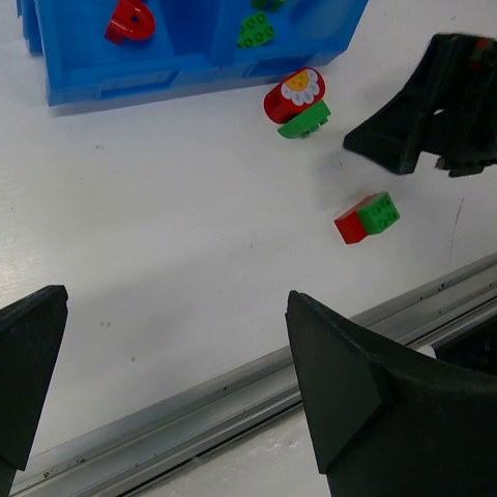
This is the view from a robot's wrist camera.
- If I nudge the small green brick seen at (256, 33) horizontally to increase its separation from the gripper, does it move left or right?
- right
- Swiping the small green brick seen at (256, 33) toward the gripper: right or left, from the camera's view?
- left
